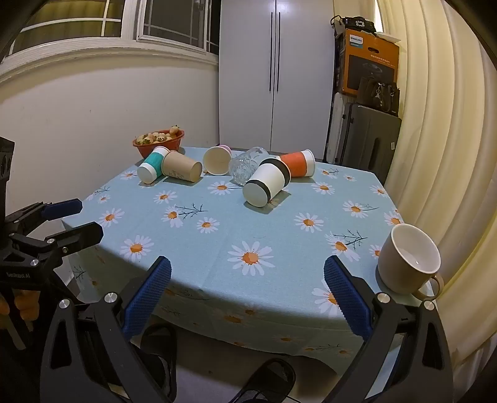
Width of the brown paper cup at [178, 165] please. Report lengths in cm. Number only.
5.6
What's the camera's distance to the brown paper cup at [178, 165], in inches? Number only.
16.8
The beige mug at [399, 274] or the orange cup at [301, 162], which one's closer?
beige mug
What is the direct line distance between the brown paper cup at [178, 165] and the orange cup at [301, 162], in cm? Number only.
29.2
